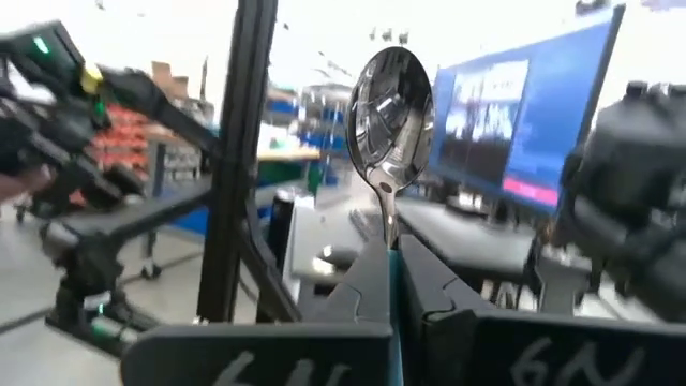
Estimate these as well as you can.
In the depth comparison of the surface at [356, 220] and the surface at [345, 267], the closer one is the surface at [345, 267].
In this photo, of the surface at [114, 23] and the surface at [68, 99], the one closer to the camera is the surface at [68, 99].
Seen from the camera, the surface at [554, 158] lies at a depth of 75.1 cm.
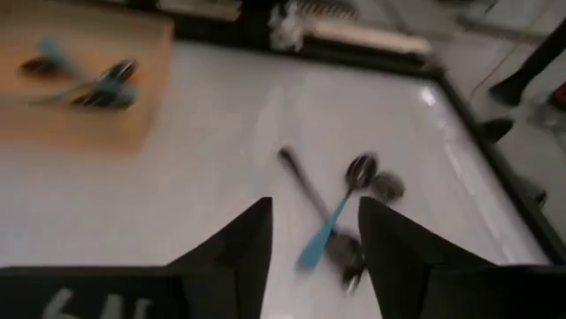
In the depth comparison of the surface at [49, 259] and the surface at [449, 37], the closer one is the surface at [49, 259].
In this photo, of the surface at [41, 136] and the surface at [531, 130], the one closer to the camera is the surface at [41, 136].
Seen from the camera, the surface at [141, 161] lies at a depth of 31.5 cm.
